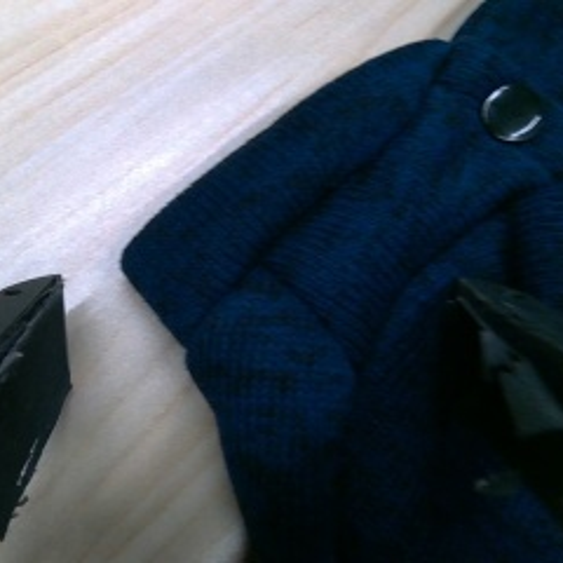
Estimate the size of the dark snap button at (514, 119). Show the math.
Real size ≈ 1.1 cm
Edge pixels: (514, 85), (514, 141)
Size in the image = 141 − 85 = 56 px
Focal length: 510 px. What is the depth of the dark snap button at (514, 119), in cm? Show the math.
Distance = focal length × real size / size in the image = 510 × 1.1 / 56 = 10.0 cm
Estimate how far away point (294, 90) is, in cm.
12.5
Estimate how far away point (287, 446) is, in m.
0.078
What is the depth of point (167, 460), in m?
0.102
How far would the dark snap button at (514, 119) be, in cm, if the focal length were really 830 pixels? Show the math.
Distance = focal length × real size / size in the image = 830 × 1.1 / 56 = 16.3 cm
